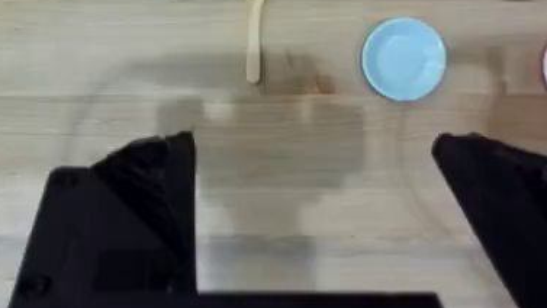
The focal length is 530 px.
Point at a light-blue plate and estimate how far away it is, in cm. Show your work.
Location: (405, 60)
Edges: (362, 59), (446, 59)
Size in the image = 446 − 362 = 84 px
Real size ≈ 8.0 cm
Distance = focal length × real size ÷ size in the image = 530 × 8.0 ÷ 84 = 50.5 cm
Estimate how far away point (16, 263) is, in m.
0.522
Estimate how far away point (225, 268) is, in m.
0.518
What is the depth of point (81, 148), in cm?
52.1
